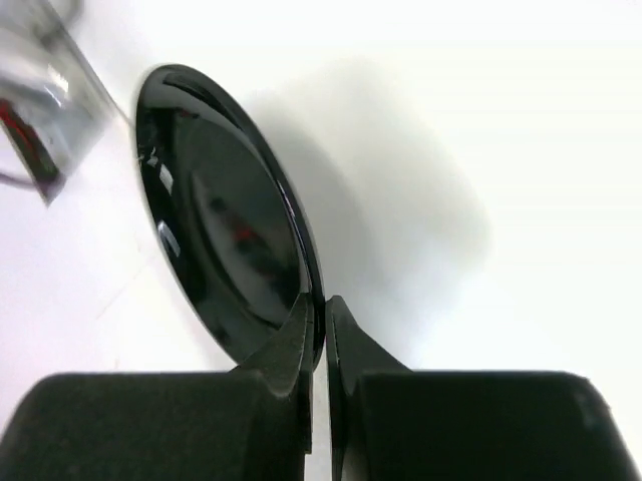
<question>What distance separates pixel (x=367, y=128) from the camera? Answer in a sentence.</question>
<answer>Pixel (x=367, y=128) sits about 10.9 in away.</answer>
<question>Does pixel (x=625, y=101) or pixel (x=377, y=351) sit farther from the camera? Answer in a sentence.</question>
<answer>I think pixel (x=625, y=101).</answer>
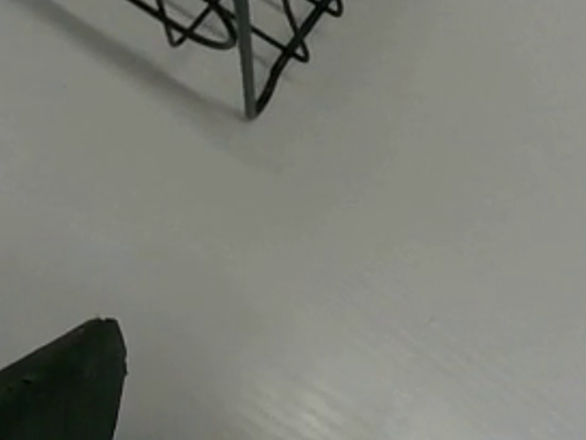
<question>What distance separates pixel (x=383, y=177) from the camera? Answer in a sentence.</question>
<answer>Pixel (x=383, y=177) sits about 14.2 in away.</answer>
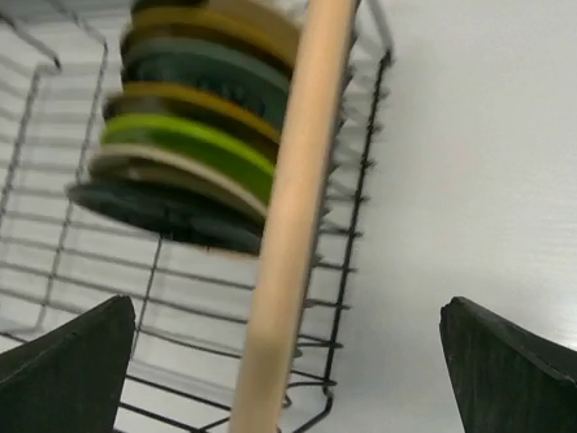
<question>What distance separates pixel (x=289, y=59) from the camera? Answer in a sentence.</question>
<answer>Pixel (x=289, y=59) sits about 12.8 in away.</answer>
